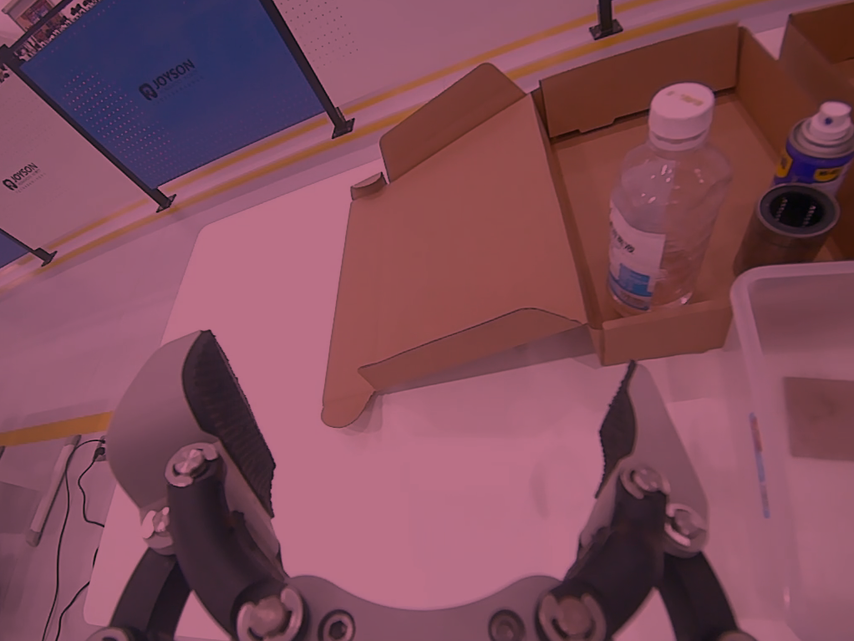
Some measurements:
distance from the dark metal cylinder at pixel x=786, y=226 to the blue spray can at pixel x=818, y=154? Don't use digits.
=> two inches
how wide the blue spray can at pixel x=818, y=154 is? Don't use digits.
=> two inches
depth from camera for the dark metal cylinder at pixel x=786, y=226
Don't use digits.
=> ten inches
